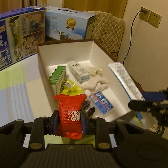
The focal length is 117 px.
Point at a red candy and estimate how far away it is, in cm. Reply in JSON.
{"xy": [69, 110], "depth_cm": 14.5}
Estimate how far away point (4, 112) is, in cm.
32.4
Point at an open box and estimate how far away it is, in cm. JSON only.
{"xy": [66, 54], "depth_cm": 47.9}
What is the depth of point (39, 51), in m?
0.361
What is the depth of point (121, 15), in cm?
72.2
